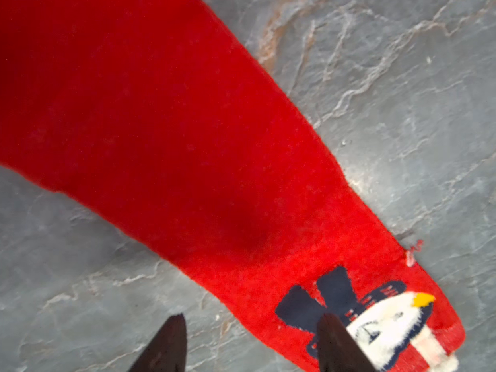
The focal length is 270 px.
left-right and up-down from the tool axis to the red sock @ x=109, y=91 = left: 45 mm, then up: 72 mm
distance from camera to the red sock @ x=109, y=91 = 88 mm
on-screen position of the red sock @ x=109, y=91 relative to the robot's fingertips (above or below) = above
